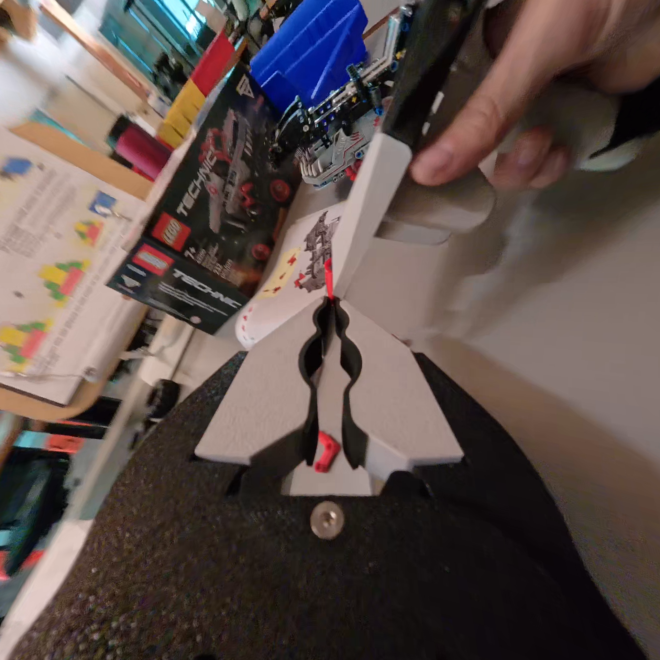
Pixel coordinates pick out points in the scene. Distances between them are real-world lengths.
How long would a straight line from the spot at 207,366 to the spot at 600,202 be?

40.9 centimeters

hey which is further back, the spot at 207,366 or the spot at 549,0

the spot at 207,366

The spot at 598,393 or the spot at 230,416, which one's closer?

the spot at 230,416

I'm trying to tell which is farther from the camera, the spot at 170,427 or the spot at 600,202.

the spot at 600,202

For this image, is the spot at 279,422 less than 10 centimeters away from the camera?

yes

